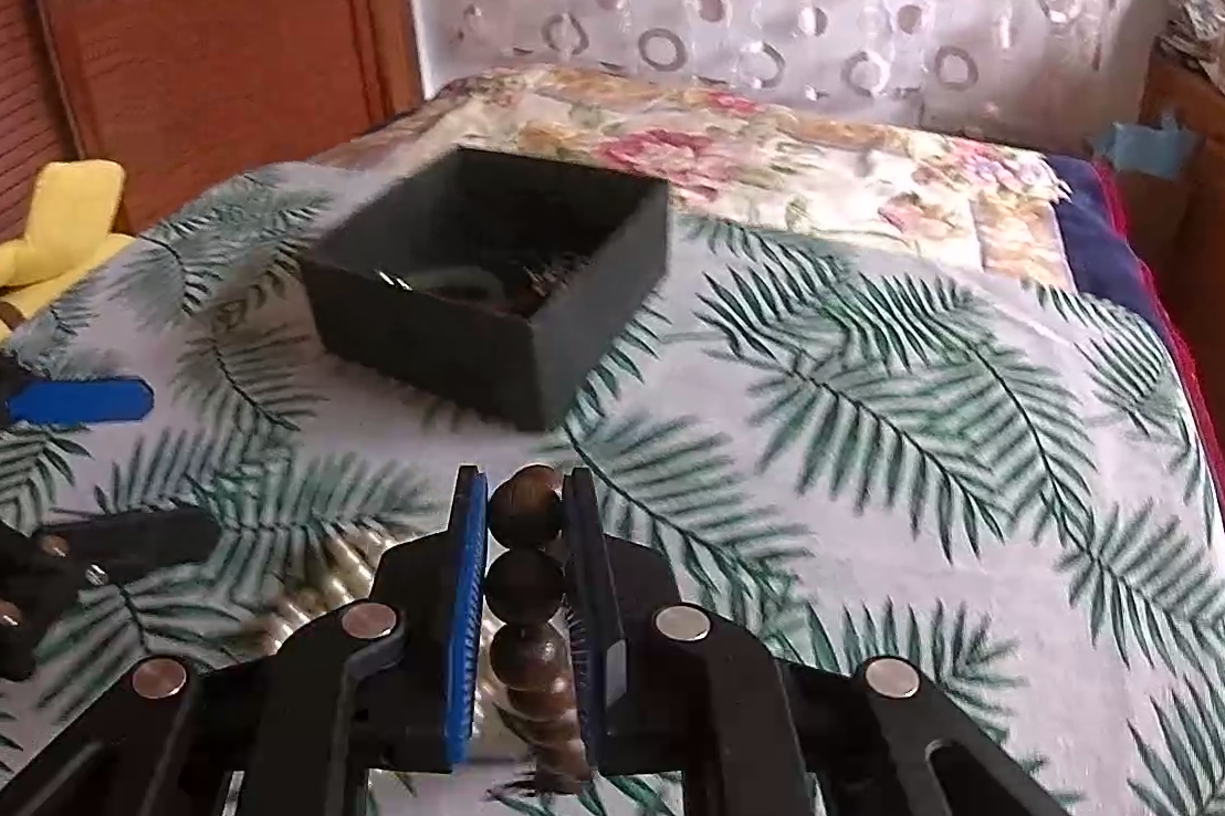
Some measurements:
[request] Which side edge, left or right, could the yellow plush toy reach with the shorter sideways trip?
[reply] left
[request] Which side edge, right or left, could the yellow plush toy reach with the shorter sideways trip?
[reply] left
